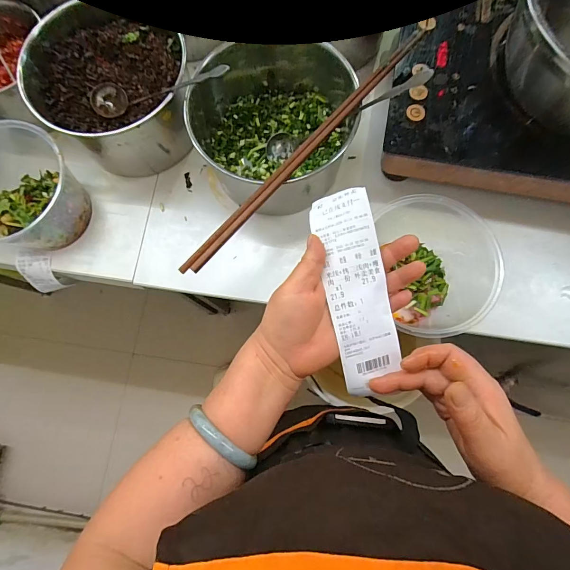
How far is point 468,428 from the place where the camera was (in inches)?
9.57

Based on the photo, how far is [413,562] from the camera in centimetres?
16.7

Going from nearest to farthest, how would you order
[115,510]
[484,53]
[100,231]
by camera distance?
[115,510] < [484,53] < [100,231]

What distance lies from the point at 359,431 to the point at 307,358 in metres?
0.161

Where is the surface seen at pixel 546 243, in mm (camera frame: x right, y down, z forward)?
(381, -60, 514)

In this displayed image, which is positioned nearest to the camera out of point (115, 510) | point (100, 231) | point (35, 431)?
point (115, 510)

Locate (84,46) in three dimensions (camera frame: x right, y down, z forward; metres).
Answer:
(-0.287, -0.342, 0.505)

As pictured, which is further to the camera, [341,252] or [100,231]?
[100,231]

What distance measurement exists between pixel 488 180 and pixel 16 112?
0.696m

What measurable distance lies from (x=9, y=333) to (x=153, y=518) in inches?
58.31

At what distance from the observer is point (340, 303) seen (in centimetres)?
30.8

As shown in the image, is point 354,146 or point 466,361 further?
point 354,146

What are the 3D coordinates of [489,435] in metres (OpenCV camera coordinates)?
(0.142, 0.105, 0.245)

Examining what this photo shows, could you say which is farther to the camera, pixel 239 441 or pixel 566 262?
pixel 566 262

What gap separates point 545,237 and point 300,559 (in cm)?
55.1

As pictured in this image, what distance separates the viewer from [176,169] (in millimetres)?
564

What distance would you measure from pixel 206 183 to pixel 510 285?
0.475 metres

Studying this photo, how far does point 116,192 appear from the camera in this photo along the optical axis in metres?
0.569

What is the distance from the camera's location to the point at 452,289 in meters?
0.516

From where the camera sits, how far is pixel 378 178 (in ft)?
1.818

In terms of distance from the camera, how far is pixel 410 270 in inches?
11.92

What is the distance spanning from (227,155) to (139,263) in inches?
8.50

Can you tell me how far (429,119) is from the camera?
0.459 metres
